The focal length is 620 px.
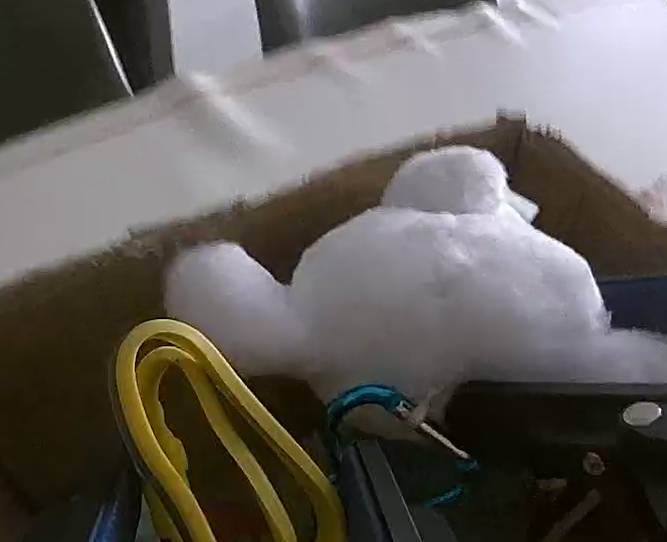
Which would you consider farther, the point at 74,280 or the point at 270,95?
the point at 270,95

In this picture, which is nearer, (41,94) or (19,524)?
(19,524)

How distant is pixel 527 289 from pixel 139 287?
0.11 meters

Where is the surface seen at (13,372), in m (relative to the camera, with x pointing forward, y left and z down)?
(0.166, 0.095, 0.030)

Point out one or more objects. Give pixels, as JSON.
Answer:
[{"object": "teal ring", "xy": [374, 408]}]

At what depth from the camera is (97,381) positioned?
7.50 inches

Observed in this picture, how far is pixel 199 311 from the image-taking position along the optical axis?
5.93 inches

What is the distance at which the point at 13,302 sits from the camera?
15.1 centimetres

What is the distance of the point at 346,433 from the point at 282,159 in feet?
1.06

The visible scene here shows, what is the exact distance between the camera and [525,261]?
13.6 cm

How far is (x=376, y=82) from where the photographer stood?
1.705 feet

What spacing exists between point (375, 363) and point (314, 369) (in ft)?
0.05

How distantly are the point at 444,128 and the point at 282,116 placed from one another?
129 mm

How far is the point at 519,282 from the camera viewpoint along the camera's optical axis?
132 mm

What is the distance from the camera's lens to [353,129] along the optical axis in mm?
468

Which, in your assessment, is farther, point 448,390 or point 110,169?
point 110,169

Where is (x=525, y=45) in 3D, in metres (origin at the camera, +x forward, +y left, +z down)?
(0.608, -0.210, -0.239)

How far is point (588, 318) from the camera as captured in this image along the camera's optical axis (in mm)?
135
